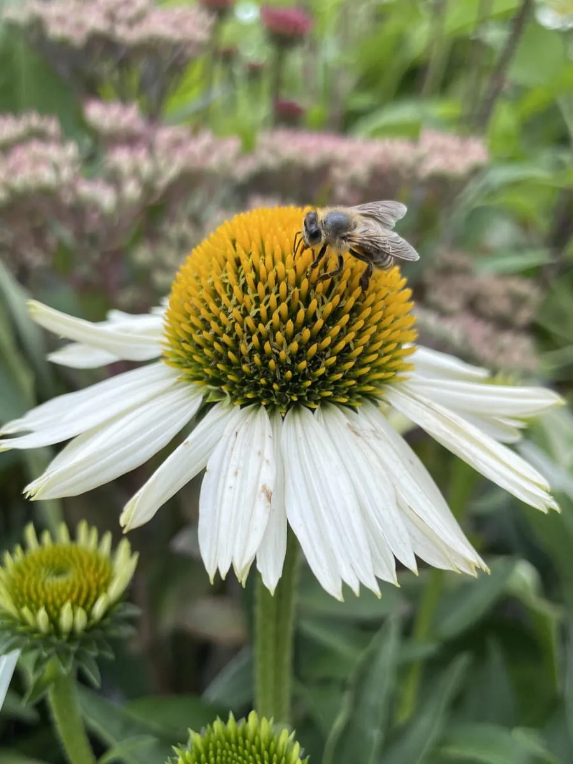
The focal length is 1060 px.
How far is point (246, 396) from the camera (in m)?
0.129
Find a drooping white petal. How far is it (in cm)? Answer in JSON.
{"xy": [324, 507], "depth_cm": 12.1}
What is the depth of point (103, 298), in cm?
19.1
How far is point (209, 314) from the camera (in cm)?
13.4
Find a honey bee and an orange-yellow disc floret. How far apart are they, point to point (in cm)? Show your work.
Honey bee: pixel (355, 237), depth ≈ 13.1 cm
Orange-yellow disc floret: pixel (285, 319), depth ≈ 13.2 cm
Gap across the image ≈ 1.3 cm
Depth gap = 13.2 - 13.1 = 0.1 cm
Distance = sqrt(gap across the image^2 + depth gap^2) = sqrt(1.3^2 + 0.1^2) = 1.3 cm
